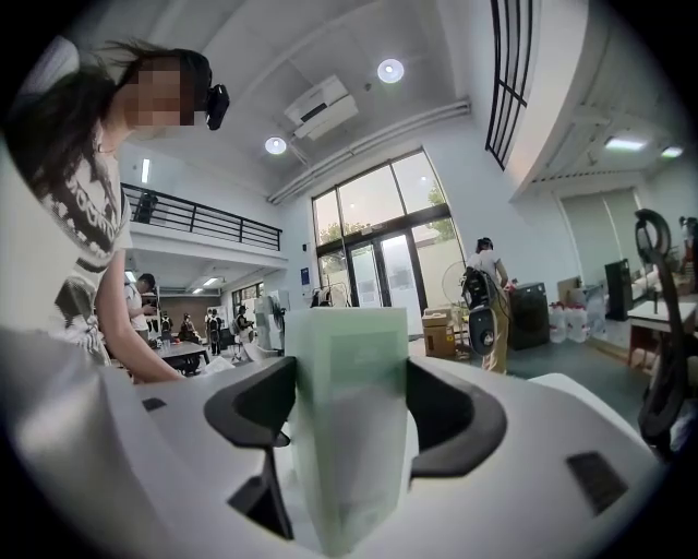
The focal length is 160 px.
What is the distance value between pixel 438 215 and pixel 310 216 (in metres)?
3.53

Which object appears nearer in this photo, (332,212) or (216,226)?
(216,226)

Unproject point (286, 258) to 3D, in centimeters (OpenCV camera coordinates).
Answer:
(-191.8, -52.0, 486.0)

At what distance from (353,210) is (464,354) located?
398.9cm

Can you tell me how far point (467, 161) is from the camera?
2573 millimetres

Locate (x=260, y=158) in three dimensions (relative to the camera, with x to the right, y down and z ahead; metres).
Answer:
(-2.806, -3.695, 4.190)

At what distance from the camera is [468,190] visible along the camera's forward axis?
8.513 ft

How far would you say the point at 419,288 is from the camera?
10.740ft

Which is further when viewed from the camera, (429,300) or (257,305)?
(257,305)

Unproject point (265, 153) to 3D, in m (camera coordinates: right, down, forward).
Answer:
(-2.563, -3.766, 4.061)

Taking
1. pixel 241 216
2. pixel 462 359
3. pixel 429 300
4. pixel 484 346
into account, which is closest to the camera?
pixel 484 346

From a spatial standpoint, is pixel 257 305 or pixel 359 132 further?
pixel 257 305

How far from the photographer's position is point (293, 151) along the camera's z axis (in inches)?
146.44

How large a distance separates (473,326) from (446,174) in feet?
10.32

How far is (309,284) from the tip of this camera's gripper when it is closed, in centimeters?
440.9

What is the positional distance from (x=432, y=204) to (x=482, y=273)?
8.419 ft

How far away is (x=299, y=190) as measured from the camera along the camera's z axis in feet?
15.41

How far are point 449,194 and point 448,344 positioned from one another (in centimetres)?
279.9

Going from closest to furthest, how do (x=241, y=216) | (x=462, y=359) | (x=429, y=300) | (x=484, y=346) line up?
(x=484, y=346) < (x=462, y=359) < (x=429, y=300) < (x=241, y=216)

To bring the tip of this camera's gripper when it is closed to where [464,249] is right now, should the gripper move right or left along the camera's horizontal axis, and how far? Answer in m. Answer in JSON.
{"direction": "right", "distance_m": 2.161}

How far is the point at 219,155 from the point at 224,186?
965 millimetres

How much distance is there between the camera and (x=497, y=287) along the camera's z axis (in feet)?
3.97

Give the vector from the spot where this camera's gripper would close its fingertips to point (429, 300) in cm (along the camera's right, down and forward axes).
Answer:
(167.7, 48.0, 305.9)

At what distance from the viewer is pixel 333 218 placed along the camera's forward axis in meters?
4.53

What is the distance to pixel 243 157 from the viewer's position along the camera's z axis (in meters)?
3.97

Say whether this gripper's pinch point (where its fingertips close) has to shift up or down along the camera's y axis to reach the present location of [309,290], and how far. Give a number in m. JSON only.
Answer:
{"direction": "down", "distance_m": 0.379}

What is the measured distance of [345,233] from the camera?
4.29 m
